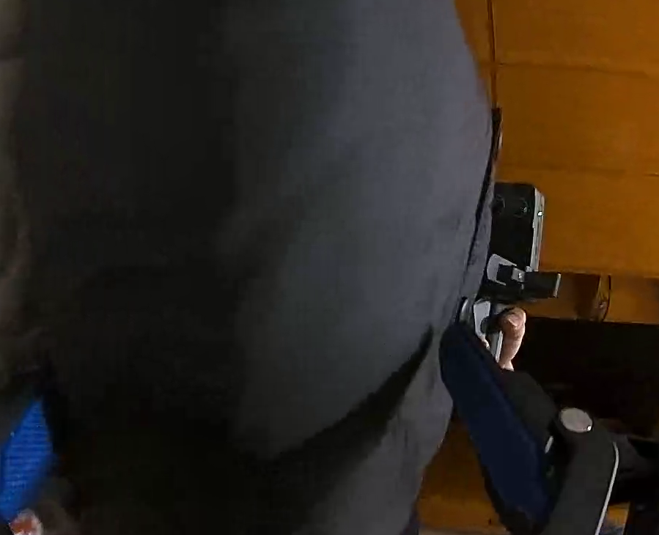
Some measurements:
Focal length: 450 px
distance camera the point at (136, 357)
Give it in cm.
8.2 centimeters
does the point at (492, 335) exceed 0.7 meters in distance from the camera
nope
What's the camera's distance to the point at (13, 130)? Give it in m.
0.083 meters
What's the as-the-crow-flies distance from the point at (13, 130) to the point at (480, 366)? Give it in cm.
12.5 centimeters
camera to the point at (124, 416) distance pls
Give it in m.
0.086 meters
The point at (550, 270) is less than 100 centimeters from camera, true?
nope
